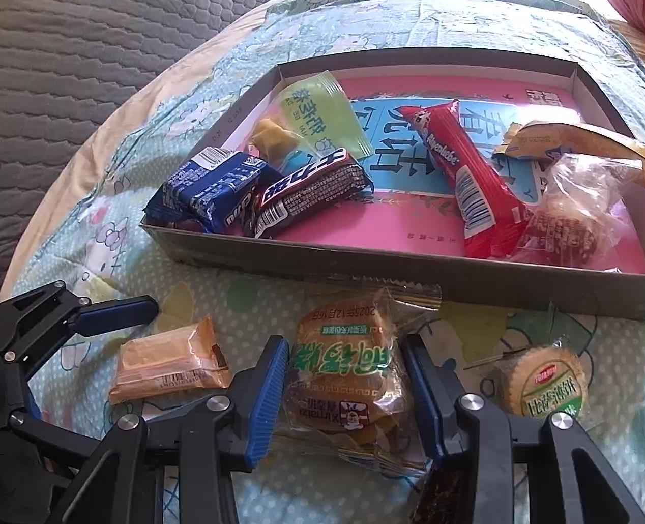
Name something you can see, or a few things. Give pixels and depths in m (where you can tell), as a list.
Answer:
- pale green sachet (325, 115): 0.196 m
- blue foil biscuit pack (212, 191): 0.164 m
- pink printed floor (401, 232): 0.153 m
- red candy roll (472, 191): 0.127 m
- clear crinkled packet (578, 207)
- dark brown chocolate bar (310, 196): 0.163 m

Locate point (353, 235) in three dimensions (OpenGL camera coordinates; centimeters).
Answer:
(1.6, 1.3, -16.1)

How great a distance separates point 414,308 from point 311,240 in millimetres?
81

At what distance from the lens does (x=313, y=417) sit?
0.330 feet

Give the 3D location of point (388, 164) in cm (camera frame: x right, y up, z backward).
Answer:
(4.0, 6.0, -18.3)

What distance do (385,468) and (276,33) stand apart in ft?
2.002

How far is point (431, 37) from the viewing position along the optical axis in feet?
0.965

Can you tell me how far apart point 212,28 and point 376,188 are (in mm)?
844

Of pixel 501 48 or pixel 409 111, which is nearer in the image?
pixel 409 111

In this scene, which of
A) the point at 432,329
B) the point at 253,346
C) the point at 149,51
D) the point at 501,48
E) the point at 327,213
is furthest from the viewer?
the point at 149,51

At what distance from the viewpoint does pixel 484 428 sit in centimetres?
6.2

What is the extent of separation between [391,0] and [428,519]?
682mm

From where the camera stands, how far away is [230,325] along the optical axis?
155 millimetres

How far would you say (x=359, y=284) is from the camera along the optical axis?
5.01 inches

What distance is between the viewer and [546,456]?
0.052 metres

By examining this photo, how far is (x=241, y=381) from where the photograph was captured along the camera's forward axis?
0.092 m

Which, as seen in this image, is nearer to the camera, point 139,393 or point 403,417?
point 403,417

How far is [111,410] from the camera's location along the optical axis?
0.139 meters
